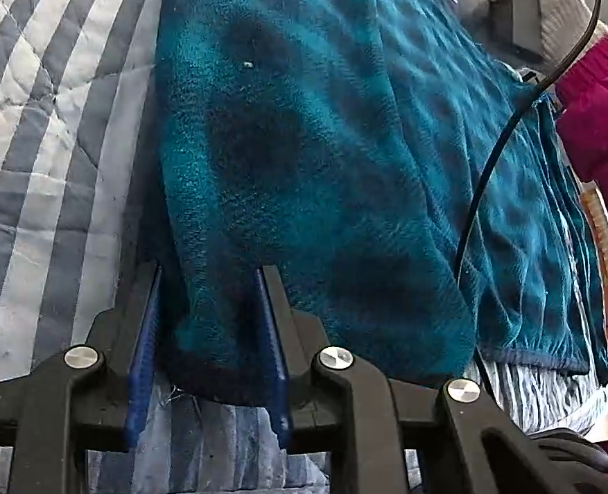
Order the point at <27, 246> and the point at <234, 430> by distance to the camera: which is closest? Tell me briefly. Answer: The point at <27, 246>, by the look of it.
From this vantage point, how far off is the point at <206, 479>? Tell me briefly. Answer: I'd estimate 123 mm.
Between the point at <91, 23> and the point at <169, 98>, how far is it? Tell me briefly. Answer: The distance is about 58 mm.
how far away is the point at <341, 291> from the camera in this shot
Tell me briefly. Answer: I'd say 165 mm.
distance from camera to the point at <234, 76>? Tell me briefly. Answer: Close to 159 mm.
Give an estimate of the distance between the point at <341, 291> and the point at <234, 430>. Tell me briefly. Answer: I'd say 64 mm.
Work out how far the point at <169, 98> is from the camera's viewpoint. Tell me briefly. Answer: Its depth is about 140 mm.
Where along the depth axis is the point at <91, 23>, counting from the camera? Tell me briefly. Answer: Somewhere near 148 mm.
